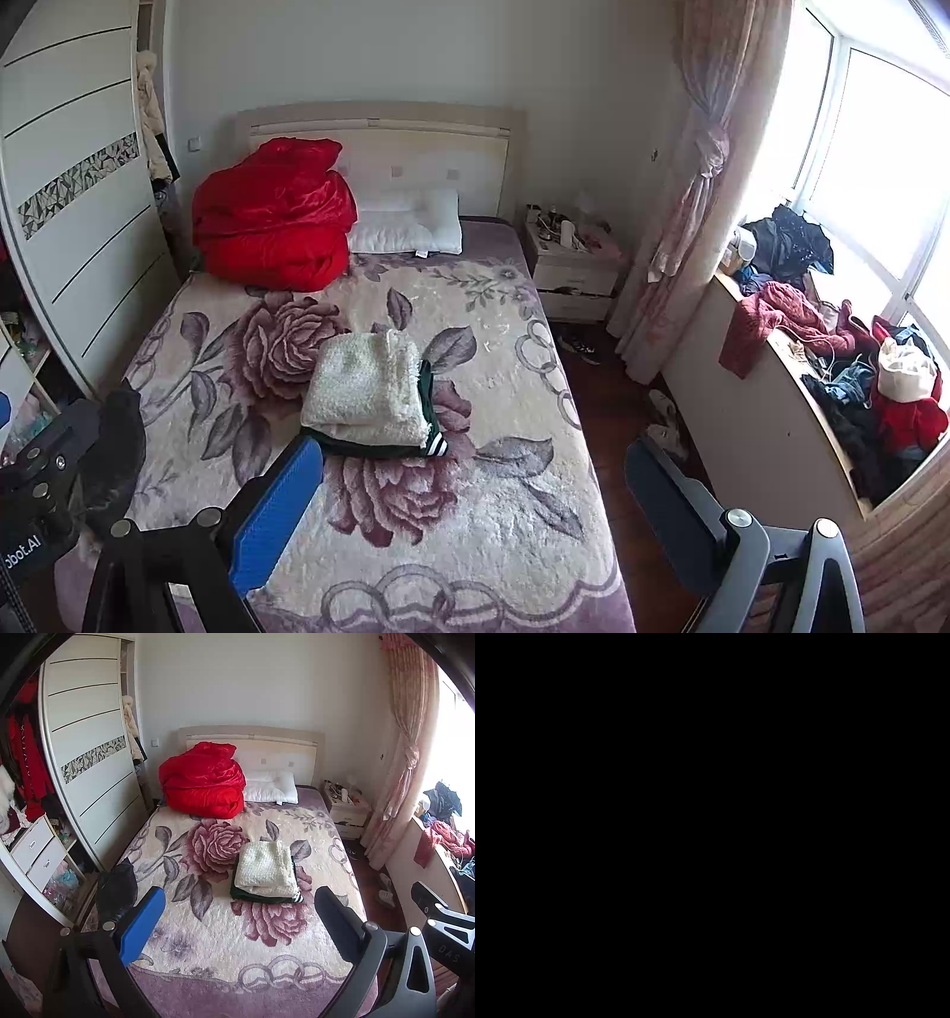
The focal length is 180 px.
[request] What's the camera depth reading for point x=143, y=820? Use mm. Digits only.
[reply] 2018
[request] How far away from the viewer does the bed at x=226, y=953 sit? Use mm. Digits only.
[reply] 617
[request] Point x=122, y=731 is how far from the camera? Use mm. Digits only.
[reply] 1359
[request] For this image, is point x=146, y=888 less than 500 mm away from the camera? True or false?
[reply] False.
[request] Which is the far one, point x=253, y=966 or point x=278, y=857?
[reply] point x=278, y=857
